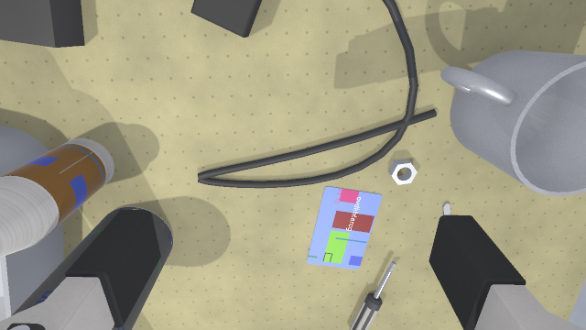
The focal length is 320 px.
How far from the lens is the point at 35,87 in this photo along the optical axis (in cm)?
24.9

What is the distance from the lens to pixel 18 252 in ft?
0.80

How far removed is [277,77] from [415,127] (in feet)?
0.40

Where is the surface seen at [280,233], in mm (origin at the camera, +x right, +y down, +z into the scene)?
(-12, 65, 307)

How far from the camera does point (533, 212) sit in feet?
1.01

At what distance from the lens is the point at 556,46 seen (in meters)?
0.25

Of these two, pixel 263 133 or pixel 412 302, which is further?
pixel 412 302

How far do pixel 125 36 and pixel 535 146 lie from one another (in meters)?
0.33

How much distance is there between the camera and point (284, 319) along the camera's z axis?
0.35m

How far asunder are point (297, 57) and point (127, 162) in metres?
0.17

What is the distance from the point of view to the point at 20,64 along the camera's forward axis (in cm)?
24.3

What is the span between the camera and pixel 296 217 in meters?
0.30

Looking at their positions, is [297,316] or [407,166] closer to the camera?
[407,166]

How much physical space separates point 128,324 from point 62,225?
0.14 metres

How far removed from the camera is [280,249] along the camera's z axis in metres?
0.32

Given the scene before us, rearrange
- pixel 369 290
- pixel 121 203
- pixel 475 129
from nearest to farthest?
pixel 475 129
pixel 121 203
pixel 369 290

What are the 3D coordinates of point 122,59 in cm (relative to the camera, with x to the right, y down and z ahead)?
(-12.8, -8.0, 24.3)
